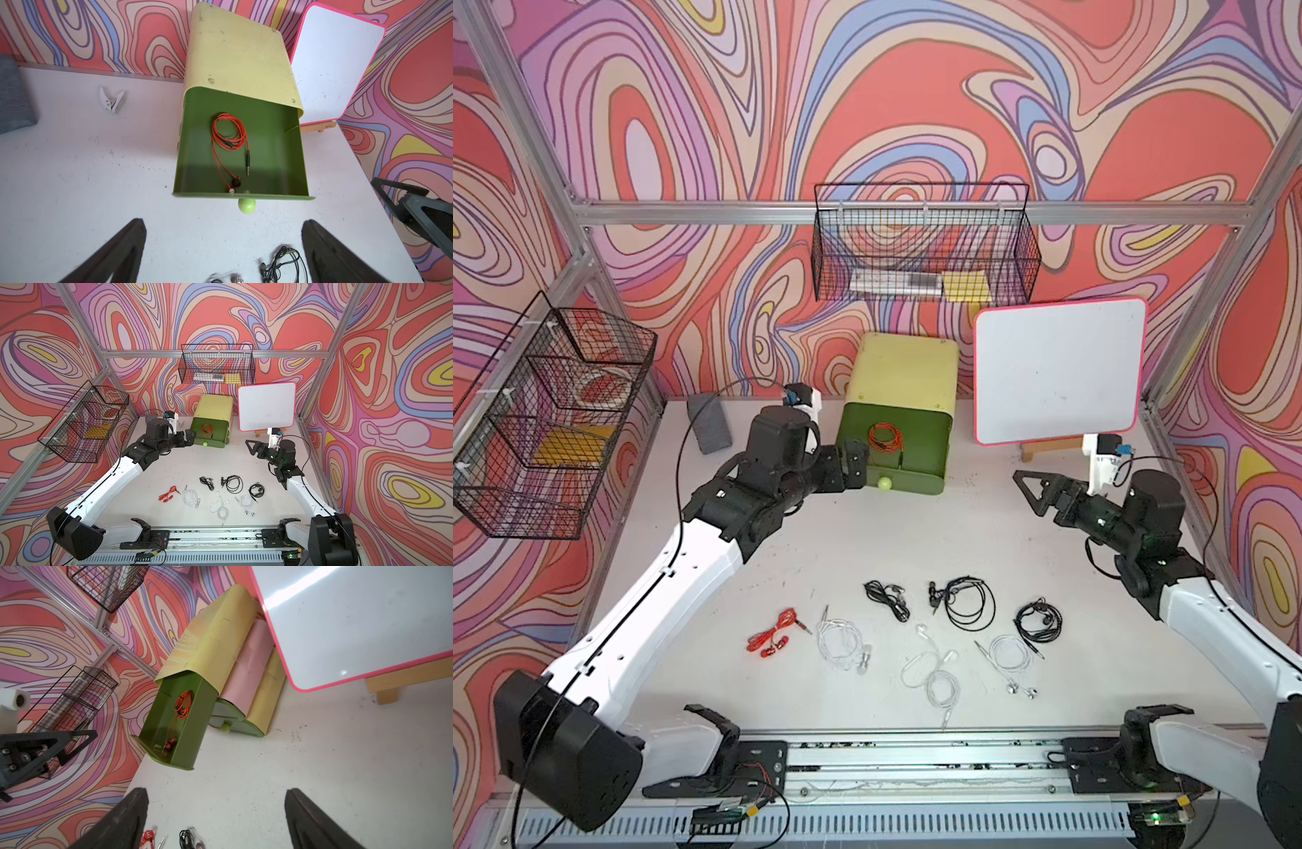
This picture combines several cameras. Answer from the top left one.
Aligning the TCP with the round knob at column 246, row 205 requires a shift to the right.
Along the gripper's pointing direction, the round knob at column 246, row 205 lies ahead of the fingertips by 8.5 centimetres.
